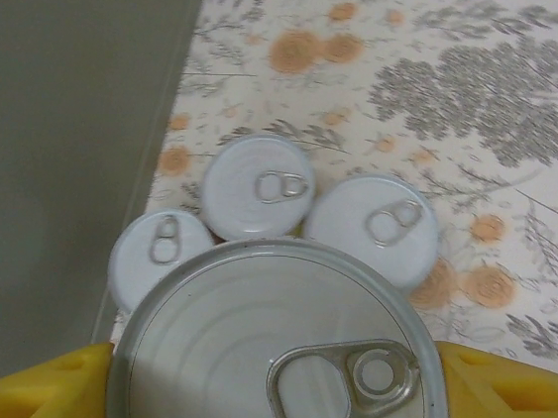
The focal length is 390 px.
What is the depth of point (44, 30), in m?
0.219
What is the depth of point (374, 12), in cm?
33.2
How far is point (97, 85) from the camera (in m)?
0.263
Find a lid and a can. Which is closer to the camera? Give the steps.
Lid: at (236, 351), depth ~ 8.2 cm
Can: at (163, 237), depth ~ 25.1 cm
Depths: 8.2 < 25.1
Answer: lid
